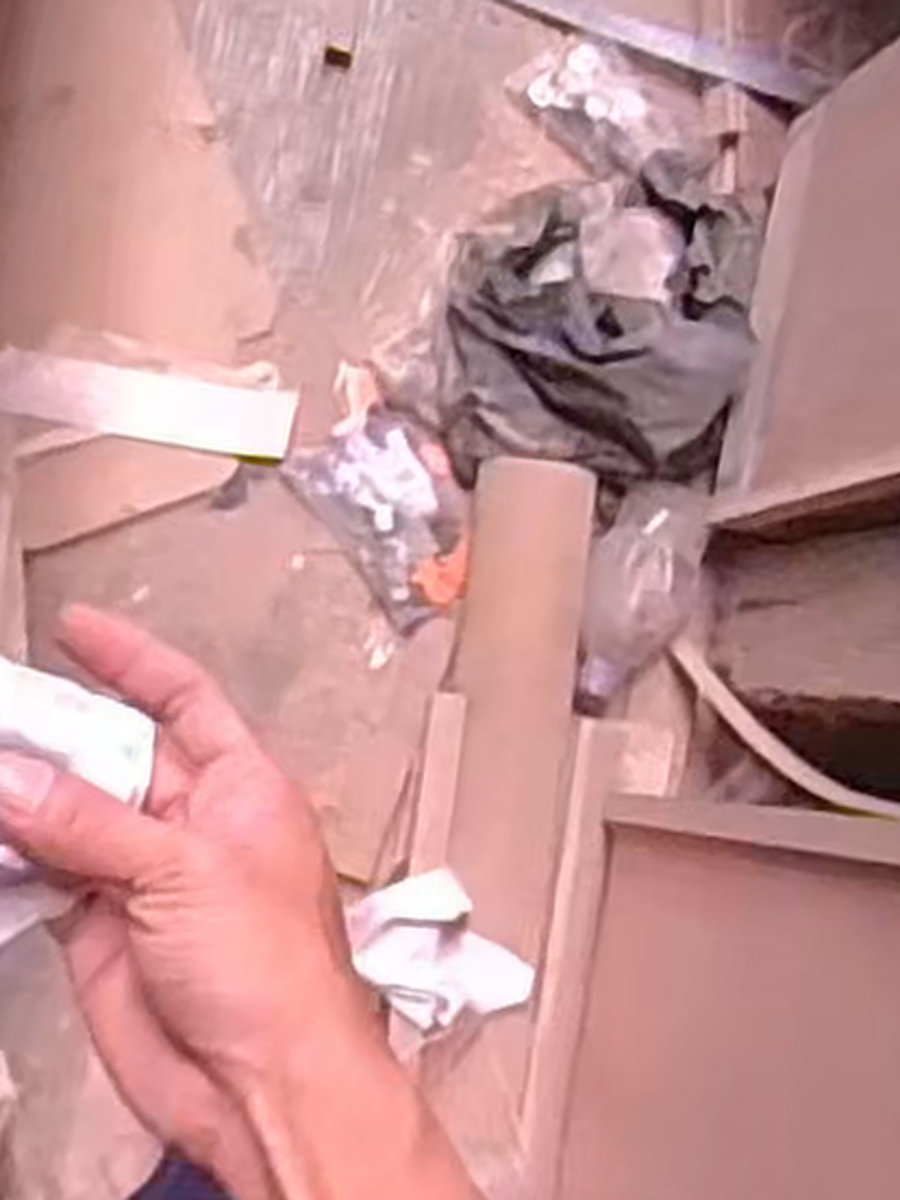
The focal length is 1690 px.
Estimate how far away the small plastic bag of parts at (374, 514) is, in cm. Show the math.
Endpoints: (343, 363), (407, 632)
Real size: about 21.8 cm
Size in the image = sqrt((407 - 343)^2 + (632 - 363)^2) = 277 px
Depth = focal length * real size / size in the image = 1690 * 21.8 / 277 = 133.0 cm
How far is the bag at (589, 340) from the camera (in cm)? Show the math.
Endpoints: (441, 334), (752, 334)
Real size: about 24.3 cm
Size in the image = 752 - 441 = 311 px
Depth = focal length * real size / size in the image = 1690 * 24.3 / 311 = 132.0 cm
